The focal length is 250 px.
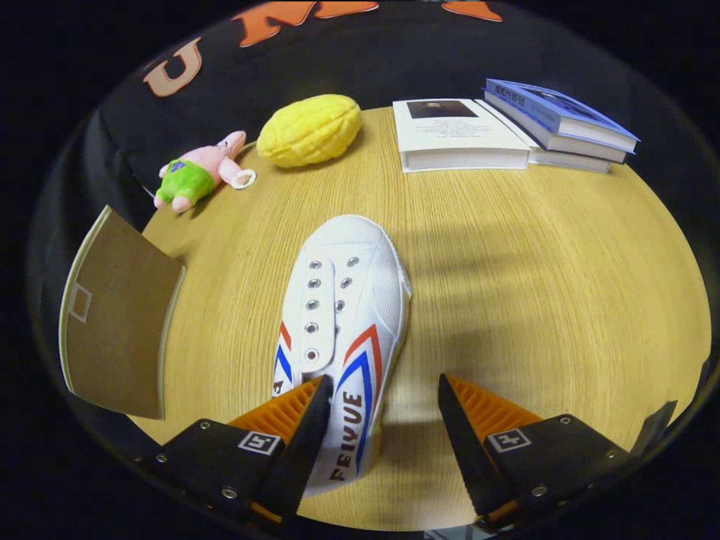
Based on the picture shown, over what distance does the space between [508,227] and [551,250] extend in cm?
5.3

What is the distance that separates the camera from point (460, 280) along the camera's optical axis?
0.659ft

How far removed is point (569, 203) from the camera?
208 millimetres

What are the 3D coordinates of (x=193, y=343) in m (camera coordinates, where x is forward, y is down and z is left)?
(0.258, 0.107, 0.223)

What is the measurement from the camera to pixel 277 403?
0.360 ft

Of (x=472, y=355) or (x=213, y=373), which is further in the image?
(x=213, y=373)

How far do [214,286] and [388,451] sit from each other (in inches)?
11.92

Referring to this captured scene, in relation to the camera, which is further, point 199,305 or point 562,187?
point 199,305

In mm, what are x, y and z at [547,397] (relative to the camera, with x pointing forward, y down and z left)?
(124, 114, -143)

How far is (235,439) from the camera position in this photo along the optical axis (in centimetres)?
6.3

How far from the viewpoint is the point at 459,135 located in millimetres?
261

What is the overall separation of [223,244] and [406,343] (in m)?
0.31

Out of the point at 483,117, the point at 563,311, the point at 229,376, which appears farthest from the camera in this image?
the point at 483,117

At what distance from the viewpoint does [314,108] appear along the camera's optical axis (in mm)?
283

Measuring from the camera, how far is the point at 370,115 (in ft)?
1.39

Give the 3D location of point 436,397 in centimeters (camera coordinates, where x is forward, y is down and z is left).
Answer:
(15.5, 11.0, -5.5)

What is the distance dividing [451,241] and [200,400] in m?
0.35

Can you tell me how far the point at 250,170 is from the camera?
39.9 centimetres

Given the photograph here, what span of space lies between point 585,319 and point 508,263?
98 millimetres

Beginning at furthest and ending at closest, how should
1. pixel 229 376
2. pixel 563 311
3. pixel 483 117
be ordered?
pixel 483 117 → pixel 229 376 → pixel 563 311

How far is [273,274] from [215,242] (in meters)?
0.16

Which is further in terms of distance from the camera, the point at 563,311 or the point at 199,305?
the point at 199,305

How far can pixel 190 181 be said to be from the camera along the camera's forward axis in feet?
1.25
